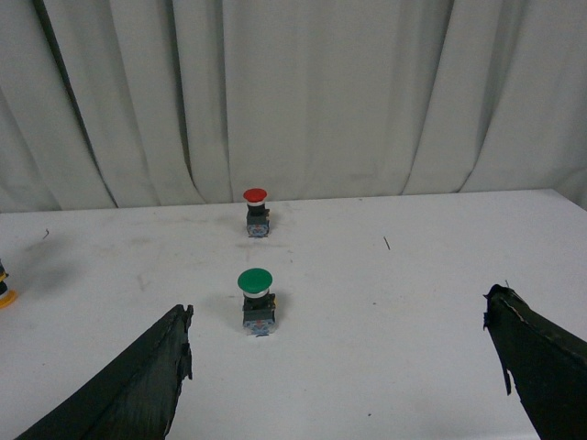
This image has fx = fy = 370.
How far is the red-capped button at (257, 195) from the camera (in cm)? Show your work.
Physical span ≈ 3.7 cm
Edge pixels: (243, 195), (266, 195)
Apparent span = 266 − 243 = 23 px
Depth = focal length × physical span ÷ apparent span = 370 × 3.7 ÷ 23 = 59.5 cm
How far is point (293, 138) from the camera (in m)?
0.639
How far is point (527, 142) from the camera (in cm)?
65.5
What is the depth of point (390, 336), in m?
0.424
